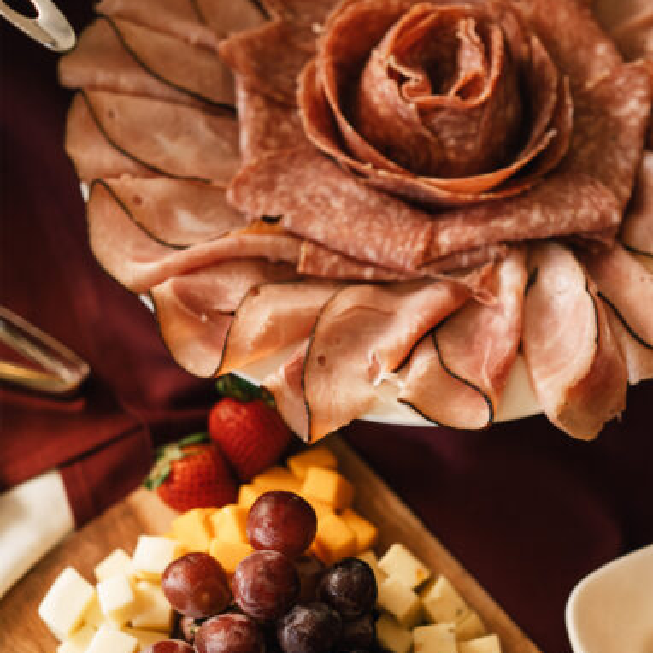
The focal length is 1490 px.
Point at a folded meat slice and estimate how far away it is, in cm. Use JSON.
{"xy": [570, 346], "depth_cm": 47.6}
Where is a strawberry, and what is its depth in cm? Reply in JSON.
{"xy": [247, 428], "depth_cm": 52.1}
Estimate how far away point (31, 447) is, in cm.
54.3
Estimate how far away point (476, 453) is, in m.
0.541
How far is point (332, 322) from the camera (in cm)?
48.2
